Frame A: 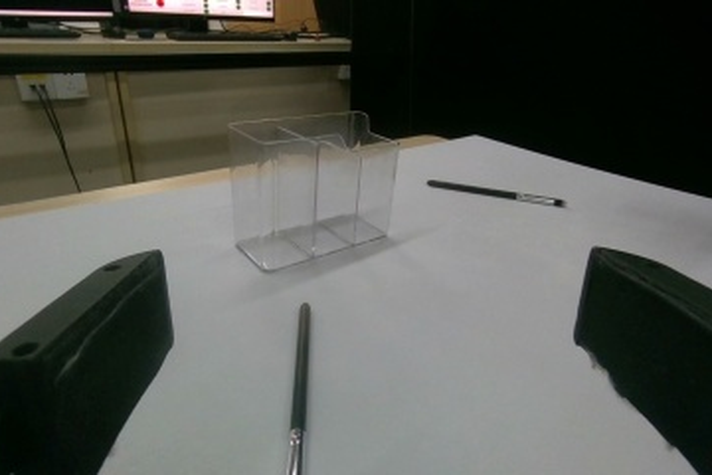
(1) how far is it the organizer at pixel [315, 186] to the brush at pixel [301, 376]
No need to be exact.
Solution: 14 centimeters
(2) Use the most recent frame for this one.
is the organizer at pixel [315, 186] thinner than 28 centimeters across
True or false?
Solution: true
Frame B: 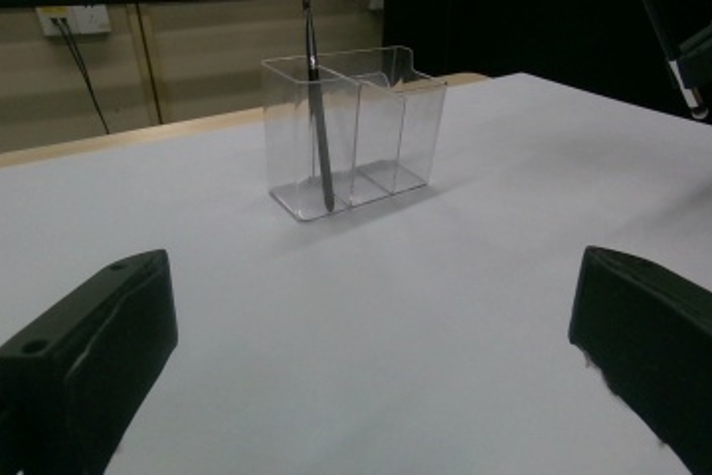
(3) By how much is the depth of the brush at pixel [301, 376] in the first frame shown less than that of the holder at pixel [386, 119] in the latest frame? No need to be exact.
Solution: 7 centimeters
